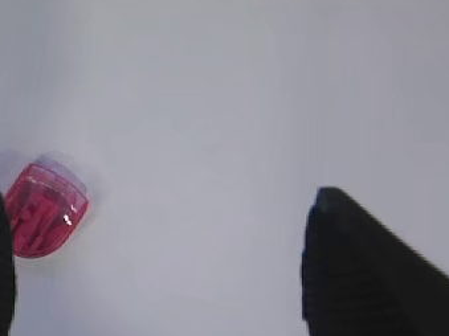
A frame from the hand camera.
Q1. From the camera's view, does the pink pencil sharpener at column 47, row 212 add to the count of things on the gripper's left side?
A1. yes

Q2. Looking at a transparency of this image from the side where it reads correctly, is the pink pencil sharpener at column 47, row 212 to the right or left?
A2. left

